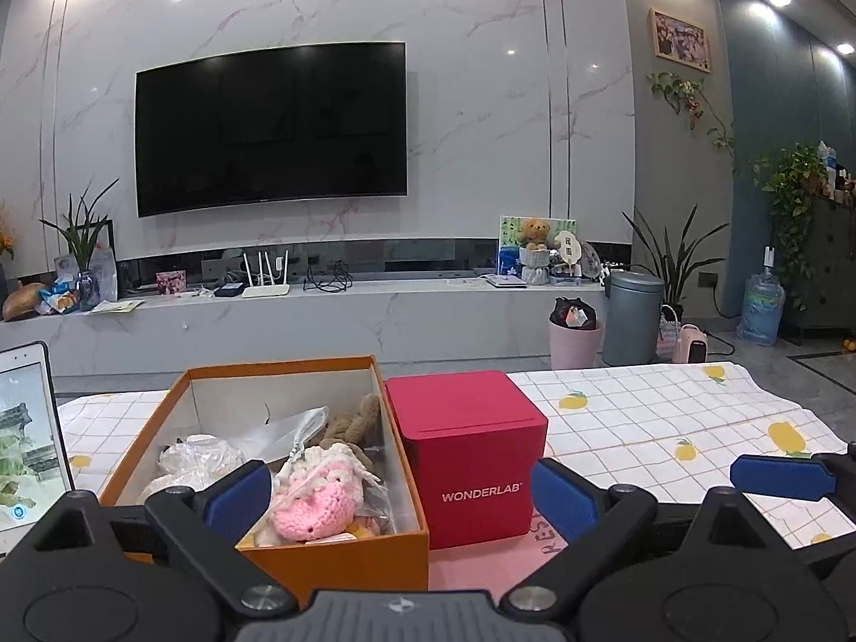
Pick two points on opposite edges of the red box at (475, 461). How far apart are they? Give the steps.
Actual span ≈ 15.9 cm
Opposite edges: (461, 373), (489, 541)
Apparent span = sqrt((489 - 461)^2 + (541 - 373)^2) = 170 px
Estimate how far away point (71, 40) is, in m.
1.41
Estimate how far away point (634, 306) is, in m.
1.67
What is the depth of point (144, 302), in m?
1.76
